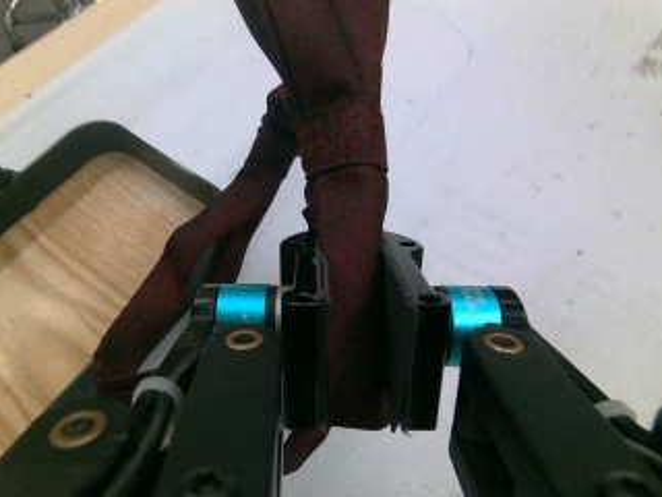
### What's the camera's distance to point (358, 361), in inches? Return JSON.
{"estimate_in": 3.6}

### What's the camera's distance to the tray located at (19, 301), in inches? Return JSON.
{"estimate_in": 7.5}

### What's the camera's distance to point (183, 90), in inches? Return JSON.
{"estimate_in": 10.3}

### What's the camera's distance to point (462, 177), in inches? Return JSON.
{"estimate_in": 9.3}

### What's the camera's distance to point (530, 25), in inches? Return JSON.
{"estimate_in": 11.6}

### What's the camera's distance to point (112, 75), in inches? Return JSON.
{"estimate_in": 10.5}

